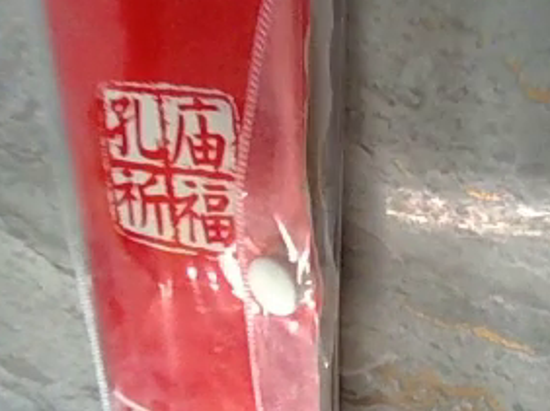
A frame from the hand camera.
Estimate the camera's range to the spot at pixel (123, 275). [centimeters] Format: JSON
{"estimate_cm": 17.9}
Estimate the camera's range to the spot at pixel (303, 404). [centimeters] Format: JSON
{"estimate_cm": 15.1}
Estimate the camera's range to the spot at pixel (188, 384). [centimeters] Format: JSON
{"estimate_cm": 18.0}
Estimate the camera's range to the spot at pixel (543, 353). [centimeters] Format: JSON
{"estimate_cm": 12.9}
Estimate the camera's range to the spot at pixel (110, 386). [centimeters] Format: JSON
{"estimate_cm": 20.5}
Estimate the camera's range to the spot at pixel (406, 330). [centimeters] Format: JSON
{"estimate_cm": 14.7}
